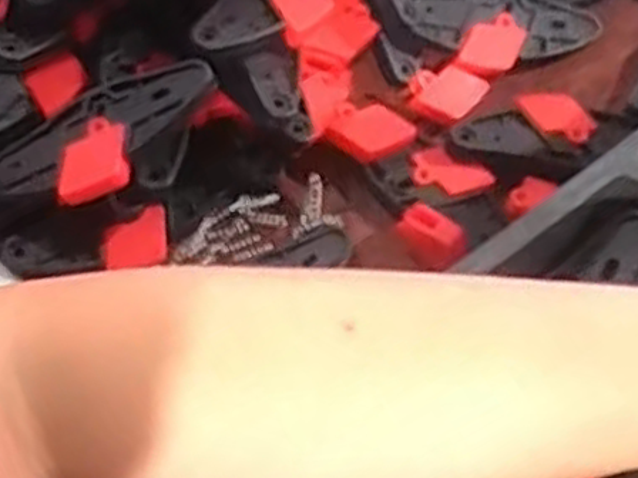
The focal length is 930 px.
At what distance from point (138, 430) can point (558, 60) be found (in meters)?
0.39

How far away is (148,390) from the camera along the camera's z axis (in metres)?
0.25

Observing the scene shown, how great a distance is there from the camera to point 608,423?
0.809ft

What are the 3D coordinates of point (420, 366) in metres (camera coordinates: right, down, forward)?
(0.027, 0.034, 0.249)

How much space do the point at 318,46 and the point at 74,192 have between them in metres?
0.16

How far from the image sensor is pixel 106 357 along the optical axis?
0.811 feet

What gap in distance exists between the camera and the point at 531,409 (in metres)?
0.25

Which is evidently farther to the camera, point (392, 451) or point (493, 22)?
point (493, 22)

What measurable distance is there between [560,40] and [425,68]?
3.29 inches

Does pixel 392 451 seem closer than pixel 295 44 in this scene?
Yes

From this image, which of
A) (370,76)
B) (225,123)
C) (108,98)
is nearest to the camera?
(108,98)

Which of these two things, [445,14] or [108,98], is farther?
[445,14]

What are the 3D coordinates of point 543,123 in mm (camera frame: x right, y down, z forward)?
(118, -61, 512)

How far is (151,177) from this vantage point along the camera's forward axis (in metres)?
0.44

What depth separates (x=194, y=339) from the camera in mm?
248

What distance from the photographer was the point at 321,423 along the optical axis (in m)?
0.25

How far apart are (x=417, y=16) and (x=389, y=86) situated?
4.4 centimetres

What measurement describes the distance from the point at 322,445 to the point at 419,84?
311mm

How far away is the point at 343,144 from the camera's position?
491mm

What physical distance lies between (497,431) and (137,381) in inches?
3.77

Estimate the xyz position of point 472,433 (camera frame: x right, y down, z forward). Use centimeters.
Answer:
(4.0, 5.1, 24.8)

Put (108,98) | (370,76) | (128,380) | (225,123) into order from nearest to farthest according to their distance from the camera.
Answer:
(128,380)
(108,98)
(225,123)
(370,76)

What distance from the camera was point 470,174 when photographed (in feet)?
1.63
